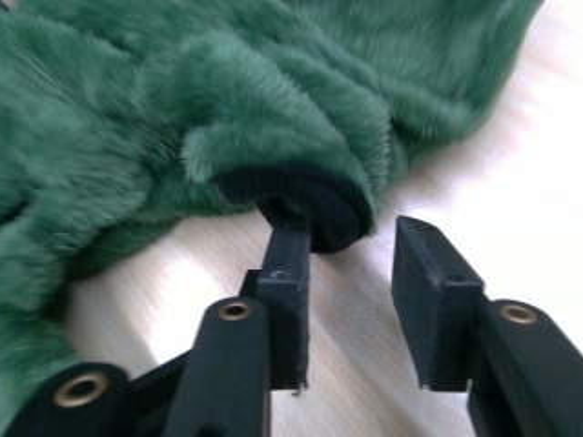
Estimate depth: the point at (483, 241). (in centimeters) about 12.5 cm
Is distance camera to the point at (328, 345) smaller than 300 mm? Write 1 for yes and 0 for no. 1
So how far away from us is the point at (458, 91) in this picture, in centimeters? about 12.0 cm
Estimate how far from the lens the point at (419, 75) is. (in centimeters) about 12.2 cm
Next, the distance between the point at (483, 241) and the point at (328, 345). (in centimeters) about 6.0 cm
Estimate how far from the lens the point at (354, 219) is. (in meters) about 0.096 m
